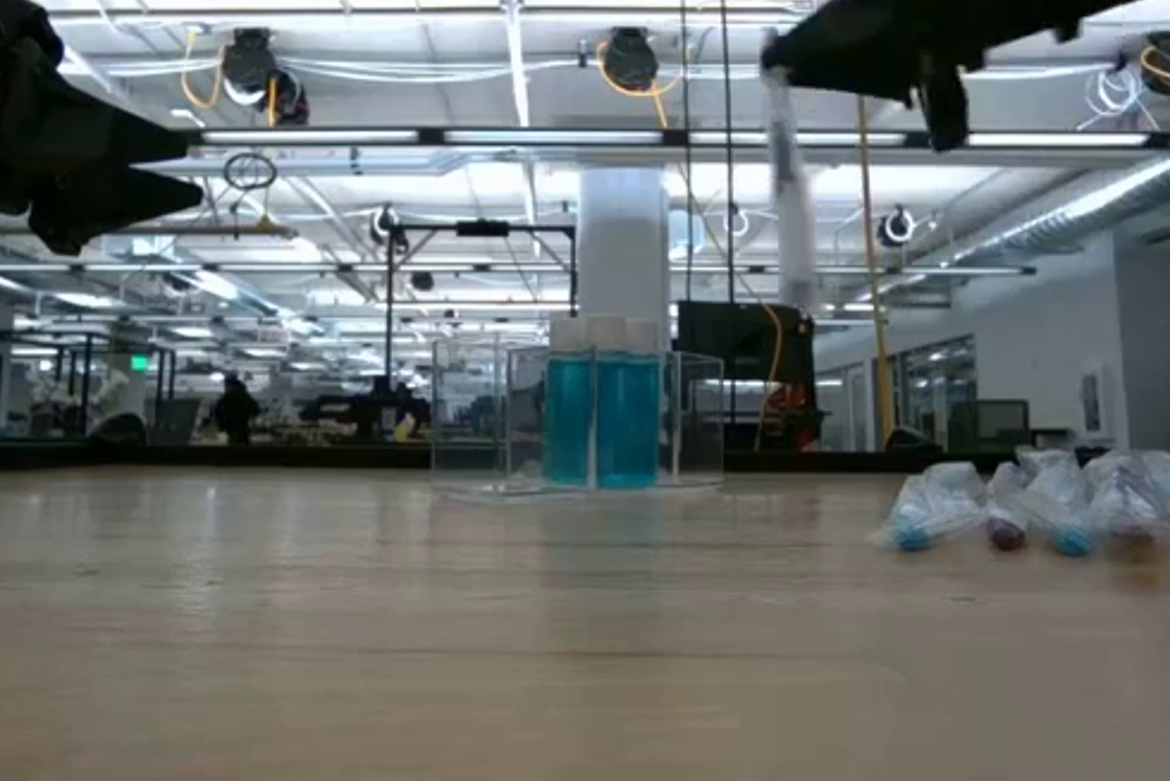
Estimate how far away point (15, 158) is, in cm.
35.7
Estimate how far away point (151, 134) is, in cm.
39.2
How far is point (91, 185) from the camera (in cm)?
44.7
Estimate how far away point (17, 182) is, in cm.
41.0
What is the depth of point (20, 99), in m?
0.353
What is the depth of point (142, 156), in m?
0.388
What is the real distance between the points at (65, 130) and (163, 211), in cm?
7.9
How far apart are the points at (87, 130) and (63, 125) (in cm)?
1.1
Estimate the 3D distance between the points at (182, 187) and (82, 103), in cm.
8.1
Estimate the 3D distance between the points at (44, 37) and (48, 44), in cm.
0.7
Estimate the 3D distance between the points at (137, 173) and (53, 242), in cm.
6.5
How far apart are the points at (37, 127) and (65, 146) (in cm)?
1.8
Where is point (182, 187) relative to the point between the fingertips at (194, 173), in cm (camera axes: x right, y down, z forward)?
-1.8, 0.3, 2.4
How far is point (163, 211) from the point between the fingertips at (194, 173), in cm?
3.8
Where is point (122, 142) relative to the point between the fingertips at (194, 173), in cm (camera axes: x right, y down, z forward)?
-1.5, -0.5, -4.5
